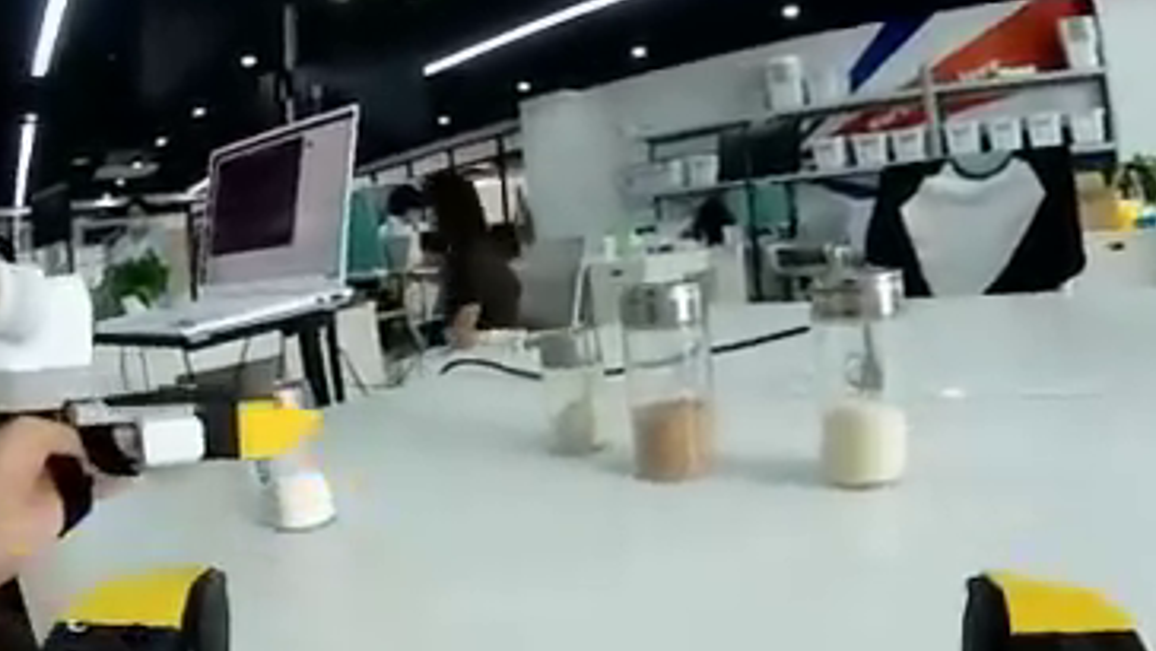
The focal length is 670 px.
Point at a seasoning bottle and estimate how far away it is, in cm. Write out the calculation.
Position in the image: (671, 369)
Opposite edges: (626, 384), (711, 377)
Span in the image = √((711 - 626)² + (384 - 377)²) = 85 px
Real span ≈ 5.3 cm
Distance = focal length · real span / span in the image = 670 · 5.3 / 85 = 41.8 cm
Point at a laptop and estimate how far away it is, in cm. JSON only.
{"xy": [274, 265], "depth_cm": 84.1}
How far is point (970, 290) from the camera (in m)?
1.07
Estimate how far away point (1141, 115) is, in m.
3.34
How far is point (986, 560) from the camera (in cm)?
24.2
